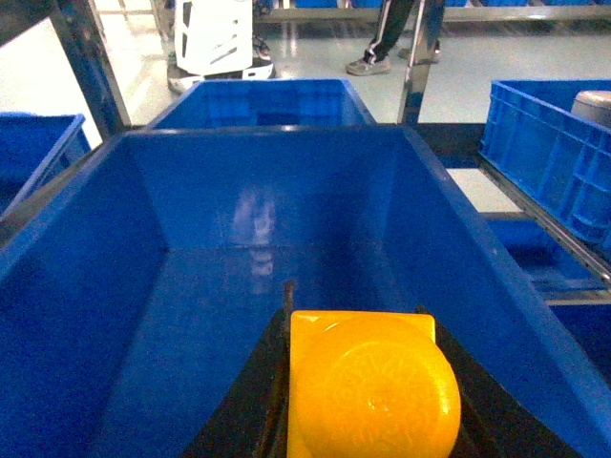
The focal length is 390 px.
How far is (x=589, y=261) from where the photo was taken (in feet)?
1.920

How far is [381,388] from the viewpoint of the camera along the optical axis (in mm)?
63

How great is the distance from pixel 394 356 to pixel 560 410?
17.8cm

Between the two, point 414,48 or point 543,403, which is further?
point 414,48

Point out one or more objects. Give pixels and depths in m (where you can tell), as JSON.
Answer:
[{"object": "yellow block", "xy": [368, 385], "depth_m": 0.064}, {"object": "open blue bin", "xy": [86, 285]}]

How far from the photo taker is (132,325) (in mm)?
422

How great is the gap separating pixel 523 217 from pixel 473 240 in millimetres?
570

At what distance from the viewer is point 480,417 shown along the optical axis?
2.56 inches

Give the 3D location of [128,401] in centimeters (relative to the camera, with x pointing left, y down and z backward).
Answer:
(17.6, 15.7, -36.5)

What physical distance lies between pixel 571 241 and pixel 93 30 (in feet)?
3.055

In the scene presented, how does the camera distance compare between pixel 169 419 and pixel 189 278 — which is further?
pixel 189 278

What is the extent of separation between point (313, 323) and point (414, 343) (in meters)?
0.022

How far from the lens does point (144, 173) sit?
0.475 metres

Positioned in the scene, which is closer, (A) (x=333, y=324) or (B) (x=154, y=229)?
(A) (x=333, y=324)

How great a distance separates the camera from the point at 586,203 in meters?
0.579

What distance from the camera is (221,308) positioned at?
1.498 feet

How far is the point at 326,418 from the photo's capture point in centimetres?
6.4

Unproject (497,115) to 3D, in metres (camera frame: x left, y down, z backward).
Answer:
(-0.401, -0.264, -0.836)
